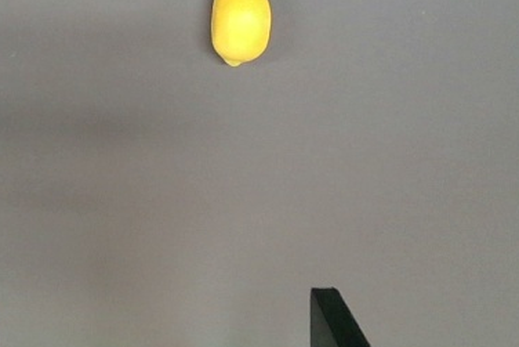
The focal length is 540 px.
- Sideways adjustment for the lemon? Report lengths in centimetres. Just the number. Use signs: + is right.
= 7
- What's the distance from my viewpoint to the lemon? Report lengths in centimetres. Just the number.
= 53
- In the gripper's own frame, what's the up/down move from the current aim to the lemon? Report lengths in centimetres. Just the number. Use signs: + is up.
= 11
